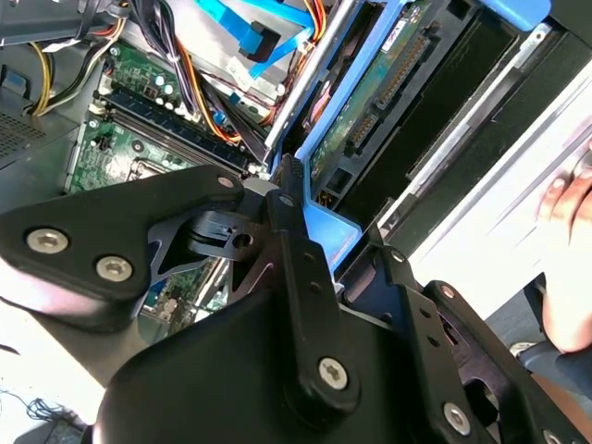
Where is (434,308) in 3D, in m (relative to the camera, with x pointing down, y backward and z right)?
(0.025, -0.101, 0.038)

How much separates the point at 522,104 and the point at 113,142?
0.34 m

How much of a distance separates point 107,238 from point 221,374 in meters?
0.04

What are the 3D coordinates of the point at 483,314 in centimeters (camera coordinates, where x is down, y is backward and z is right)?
(12.5, -47.4, 24.5)

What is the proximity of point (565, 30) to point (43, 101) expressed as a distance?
37.2 cm

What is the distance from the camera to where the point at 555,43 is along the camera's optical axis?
0.16 metres

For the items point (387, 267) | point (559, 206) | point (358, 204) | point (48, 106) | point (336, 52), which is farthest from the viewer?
point (559, 206)

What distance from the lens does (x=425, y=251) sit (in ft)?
1.40

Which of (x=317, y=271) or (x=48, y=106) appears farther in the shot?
(x=48, y=106)

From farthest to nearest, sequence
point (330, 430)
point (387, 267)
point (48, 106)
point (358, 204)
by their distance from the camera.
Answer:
1. point (48, 106)
2. point (358, 204)
3. point (387, 267)
4. point (330, 430)

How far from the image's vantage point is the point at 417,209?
0.20 m

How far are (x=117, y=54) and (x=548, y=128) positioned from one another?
1.311 feet

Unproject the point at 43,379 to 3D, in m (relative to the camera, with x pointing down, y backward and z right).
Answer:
(0.030, -0.067, -0.046)

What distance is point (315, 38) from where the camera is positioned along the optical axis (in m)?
0.23

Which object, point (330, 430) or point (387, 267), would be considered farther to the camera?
point (387, 267)

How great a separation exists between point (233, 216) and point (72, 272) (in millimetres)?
50

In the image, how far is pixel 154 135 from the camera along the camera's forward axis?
34.0 cm

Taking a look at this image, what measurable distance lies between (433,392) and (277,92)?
0.24 metres

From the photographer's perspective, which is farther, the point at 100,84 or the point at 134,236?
the point at 100,84

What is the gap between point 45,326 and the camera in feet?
0.21

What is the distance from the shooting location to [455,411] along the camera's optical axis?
0.07 m

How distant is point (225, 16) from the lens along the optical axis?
15.5 cm

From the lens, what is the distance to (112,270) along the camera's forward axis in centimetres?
6.8
